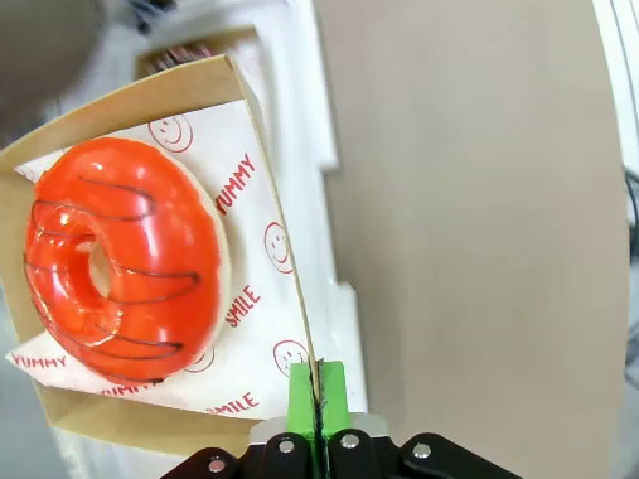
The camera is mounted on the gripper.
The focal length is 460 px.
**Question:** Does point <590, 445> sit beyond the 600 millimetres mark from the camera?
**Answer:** No.

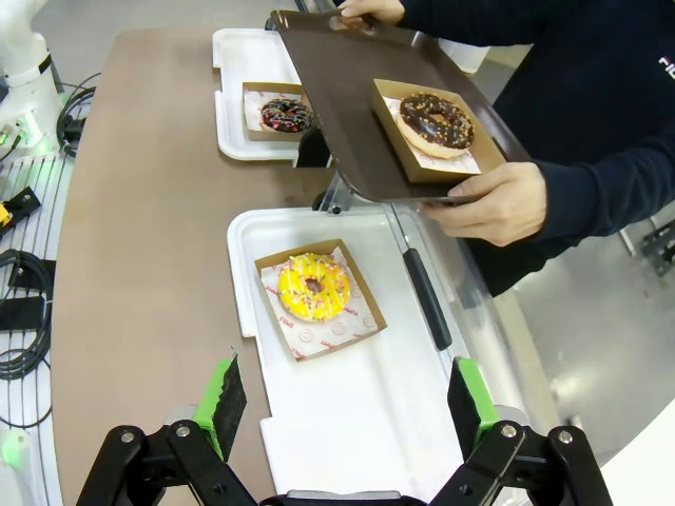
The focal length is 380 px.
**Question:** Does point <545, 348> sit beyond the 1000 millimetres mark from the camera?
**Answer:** Yes.

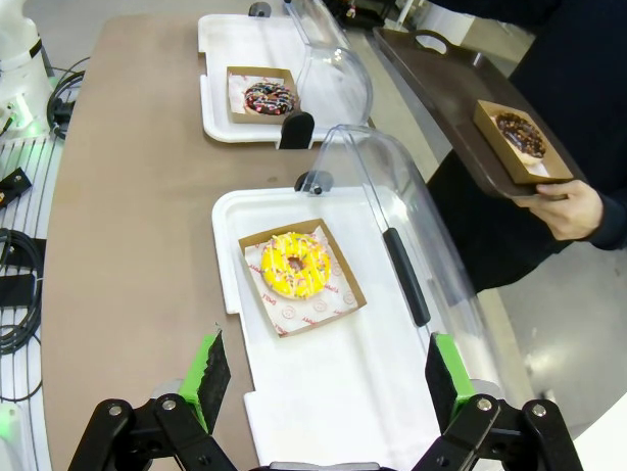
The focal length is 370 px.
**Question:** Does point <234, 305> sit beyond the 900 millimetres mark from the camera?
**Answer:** No.

